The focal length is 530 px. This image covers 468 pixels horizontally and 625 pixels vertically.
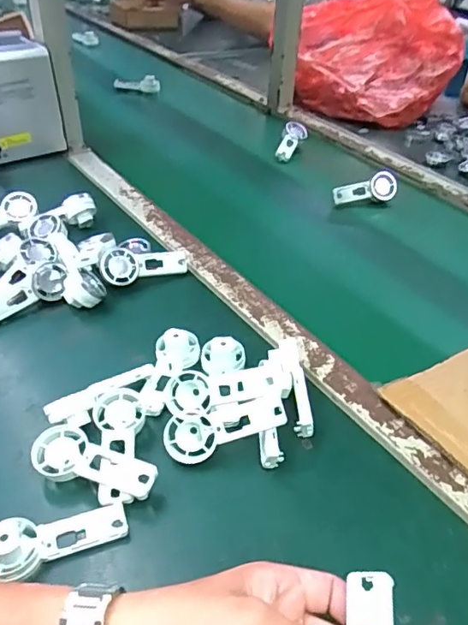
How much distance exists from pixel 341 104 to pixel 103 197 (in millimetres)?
564

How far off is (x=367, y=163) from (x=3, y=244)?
629 mm

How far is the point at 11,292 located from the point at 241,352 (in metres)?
0.242

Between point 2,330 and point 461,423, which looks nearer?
point 461,423

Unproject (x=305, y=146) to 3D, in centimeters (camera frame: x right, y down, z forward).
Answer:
(12.6, -28.8, 94.7)

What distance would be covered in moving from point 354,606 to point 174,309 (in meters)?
0.352

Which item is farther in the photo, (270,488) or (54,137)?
(54,137)

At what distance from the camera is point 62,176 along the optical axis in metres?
0.800

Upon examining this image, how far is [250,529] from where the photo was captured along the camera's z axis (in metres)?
0.373

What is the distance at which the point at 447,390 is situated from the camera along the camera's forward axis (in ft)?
1.527

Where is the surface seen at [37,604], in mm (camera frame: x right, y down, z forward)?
(-97, 144, 257)

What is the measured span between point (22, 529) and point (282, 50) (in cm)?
97.3

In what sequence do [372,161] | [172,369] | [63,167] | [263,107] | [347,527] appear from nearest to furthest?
[347,527] → [172,369] → [63,167] → [372,161] → [263,107]

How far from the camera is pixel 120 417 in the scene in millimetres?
419

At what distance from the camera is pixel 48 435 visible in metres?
0.398

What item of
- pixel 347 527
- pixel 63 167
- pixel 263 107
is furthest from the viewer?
pixel 263 107

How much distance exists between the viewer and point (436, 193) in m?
0.841

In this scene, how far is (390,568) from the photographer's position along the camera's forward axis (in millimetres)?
345

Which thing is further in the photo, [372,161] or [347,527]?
[372,161]

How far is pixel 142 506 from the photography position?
15.14 inches

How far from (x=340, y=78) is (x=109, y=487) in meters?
0.937

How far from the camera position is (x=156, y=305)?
56.7 centimetres

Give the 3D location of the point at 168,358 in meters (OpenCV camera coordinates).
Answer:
(-0.059, 0.042, 0.480)
